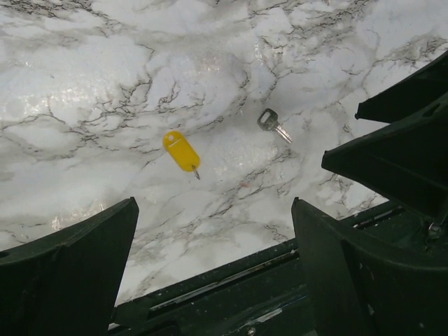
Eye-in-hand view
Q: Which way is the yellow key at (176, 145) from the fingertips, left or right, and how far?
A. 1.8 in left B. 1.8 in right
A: A.
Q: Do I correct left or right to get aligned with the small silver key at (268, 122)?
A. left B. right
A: B.
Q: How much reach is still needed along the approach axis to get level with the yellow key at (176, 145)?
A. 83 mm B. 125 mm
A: B.
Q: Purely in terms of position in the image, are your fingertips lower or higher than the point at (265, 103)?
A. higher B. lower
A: B.
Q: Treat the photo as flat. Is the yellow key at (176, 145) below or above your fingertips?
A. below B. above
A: B.
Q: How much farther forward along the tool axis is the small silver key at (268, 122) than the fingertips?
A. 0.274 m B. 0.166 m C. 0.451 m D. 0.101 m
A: B.
